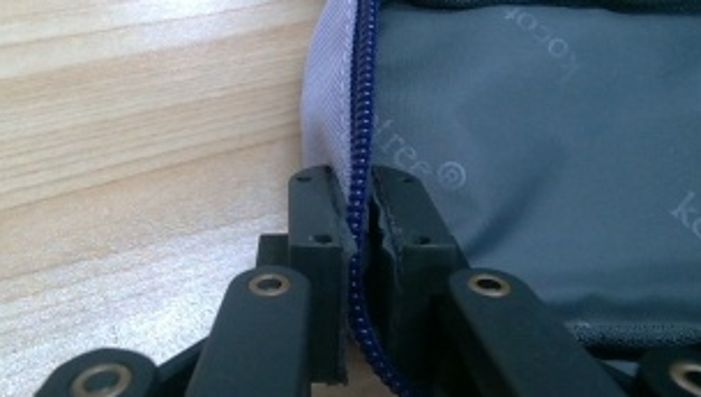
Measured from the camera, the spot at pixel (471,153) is twelve centimetres away.
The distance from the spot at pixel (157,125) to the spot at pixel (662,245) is twelve centimetres.
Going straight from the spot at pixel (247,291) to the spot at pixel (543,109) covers ten centimetres.
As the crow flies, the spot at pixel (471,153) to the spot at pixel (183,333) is eight centimetres.
